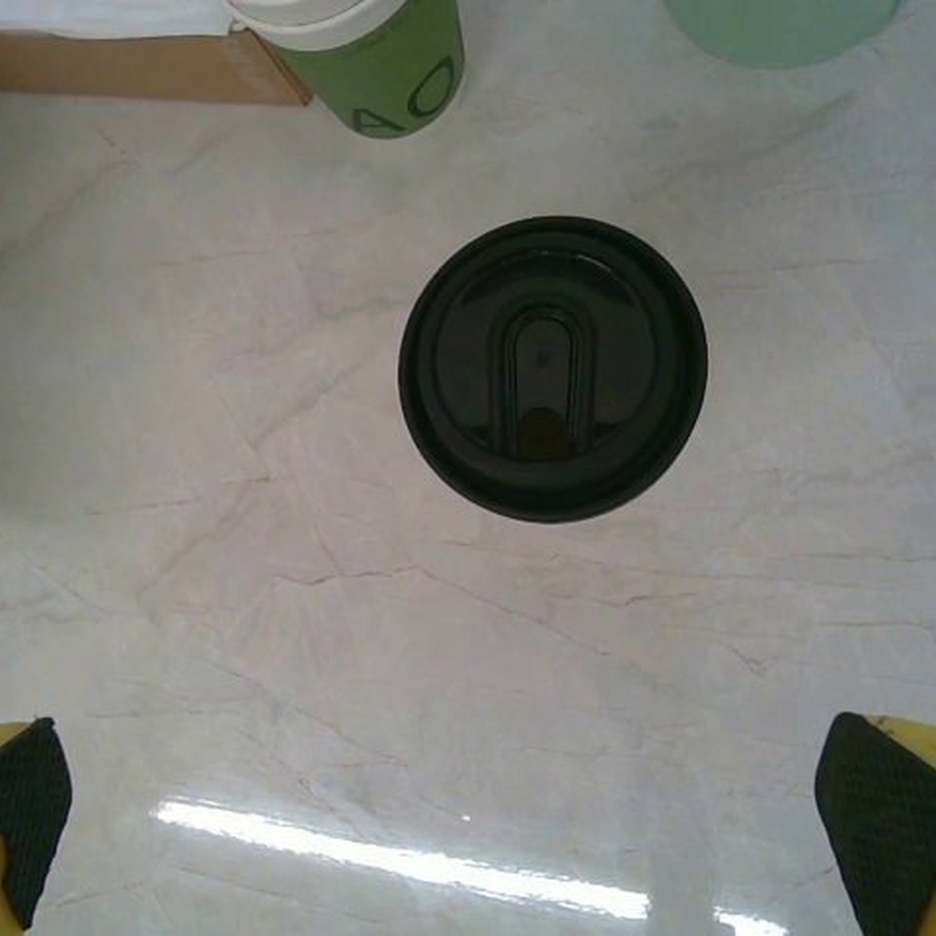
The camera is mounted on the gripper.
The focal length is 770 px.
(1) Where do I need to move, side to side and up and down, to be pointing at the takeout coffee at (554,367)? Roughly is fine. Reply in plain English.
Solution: About 3 cm right and 0 cm up.
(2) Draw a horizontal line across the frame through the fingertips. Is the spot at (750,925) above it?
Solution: No.
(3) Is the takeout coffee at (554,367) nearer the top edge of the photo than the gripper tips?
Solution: Yes.
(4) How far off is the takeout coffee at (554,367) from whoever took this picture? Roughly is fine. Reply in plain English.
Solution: Around 21 cm.
